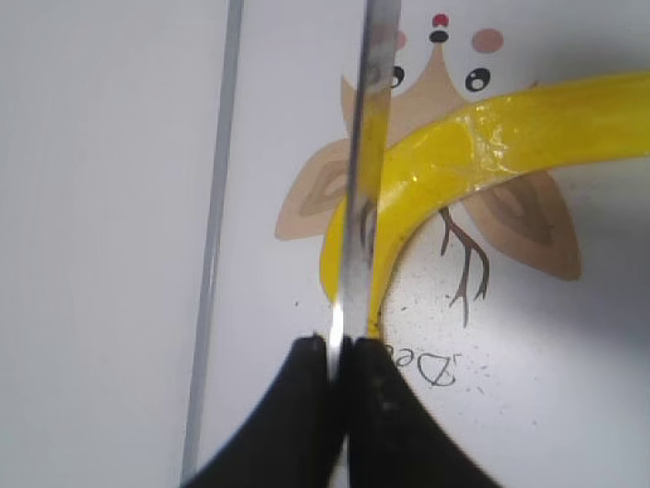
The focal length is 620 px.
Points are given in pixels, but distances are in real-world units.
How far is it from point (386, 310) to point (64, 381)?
0.203 m

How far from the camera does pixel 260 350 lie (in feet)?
1.033

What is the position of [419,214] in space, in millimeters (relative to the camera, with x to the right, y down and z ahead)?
(39, -12, 257)

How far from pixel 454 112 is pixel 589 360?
11.7 cm

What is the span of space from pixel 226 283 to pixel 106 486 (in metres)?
0.143

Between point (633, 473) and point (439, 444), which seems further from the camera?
point (633, 473)

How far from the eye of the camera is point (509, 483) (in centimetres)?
27.3

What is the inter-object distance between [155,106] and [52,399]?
184 millimetres

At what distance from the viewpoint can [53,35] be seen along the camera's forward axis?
0.362 metres

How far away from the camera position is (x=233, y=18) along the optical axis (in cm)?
31.5

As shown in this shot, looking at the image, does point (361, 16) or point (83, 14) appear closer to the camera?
point (361, 16)

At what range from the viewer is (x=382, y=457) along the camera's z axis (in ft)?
0.260

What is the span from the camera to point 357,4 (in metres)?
0.291

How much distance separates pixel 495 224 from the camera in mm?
271

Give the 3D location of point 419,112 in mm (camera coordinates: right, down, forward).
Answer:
(43, -61, 283)

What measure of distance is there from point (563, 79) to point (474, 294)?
100 mm

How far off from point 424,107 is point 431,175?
0.048m

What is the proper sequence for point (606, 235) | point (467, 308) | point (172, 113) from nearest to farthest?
1. point (606, 235)
2. point (467, 308)
3. point (172, 113)

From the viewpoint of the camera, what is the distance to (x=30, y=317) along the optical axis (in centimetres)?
37.6

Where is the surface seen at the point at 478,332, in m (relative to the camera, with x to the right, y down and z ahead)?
(0.068, 0.039, 0.275)

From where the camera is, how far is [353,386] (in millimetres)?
103

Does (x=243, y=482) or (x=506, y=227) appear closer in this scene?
(x=243, y=482)

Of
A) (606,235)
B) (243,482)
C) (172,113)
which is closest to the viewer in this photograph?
(243,482)
